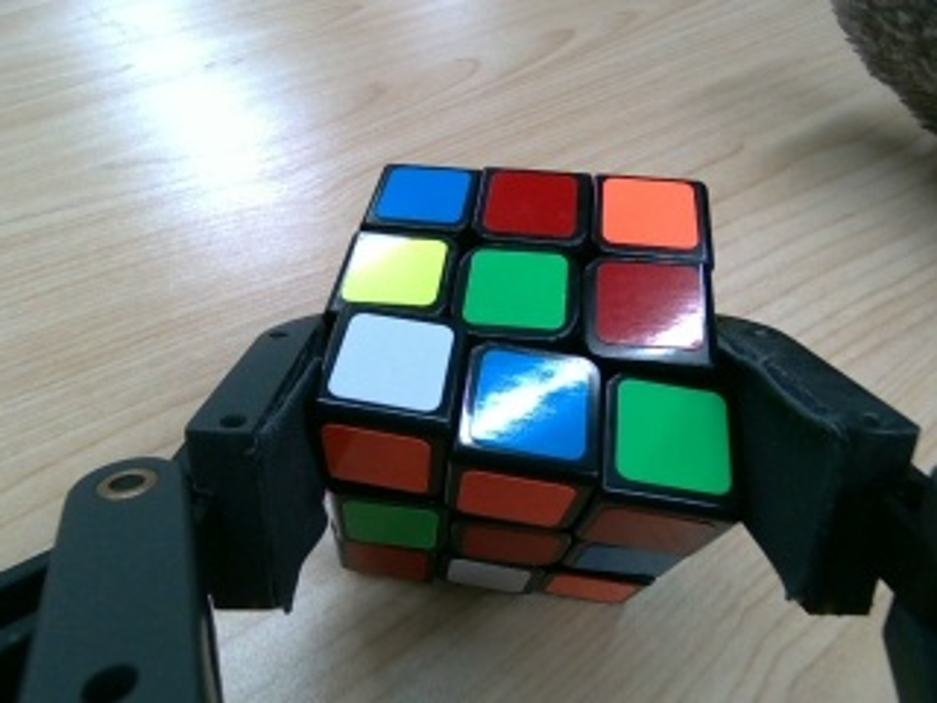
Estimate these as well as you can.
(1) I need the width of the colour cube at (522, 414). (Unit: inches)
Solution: 2.0
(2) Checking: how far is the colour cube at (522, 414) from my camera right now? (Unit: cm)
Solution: 7.8
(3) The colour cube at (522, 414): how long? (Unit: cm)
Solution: 7.6
